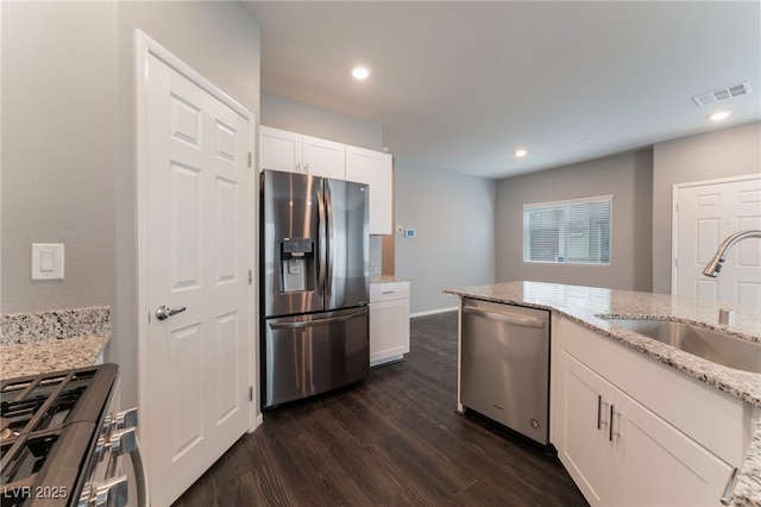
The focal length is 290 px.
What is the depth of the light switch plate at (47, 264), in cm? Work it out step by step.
Opposite edges: (47, 243), (47, 280)
Physical span ≈ 13.5 cm
Span in the image = 280 − 243 = 37 px
Distance from the camera = focal length × physical span ÷ span in the image = 290 × 13.5 ÷ 37 = 105.8 cm
